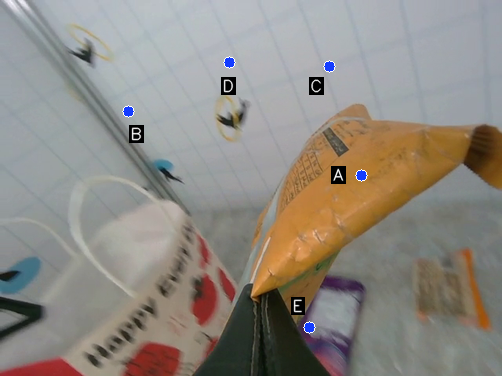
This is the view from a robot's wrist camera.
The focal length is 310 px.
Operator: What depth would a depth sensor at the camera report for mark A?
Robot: 0.074 m
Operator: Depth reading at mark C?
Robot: 0.479 m
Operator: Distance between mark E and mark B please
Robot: 0.633 m
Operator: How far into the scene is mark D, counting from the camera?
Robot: 0.547 m
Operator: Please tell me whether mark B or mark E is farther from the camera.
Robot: mark B
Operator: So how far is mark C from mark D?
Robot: 0.180 m
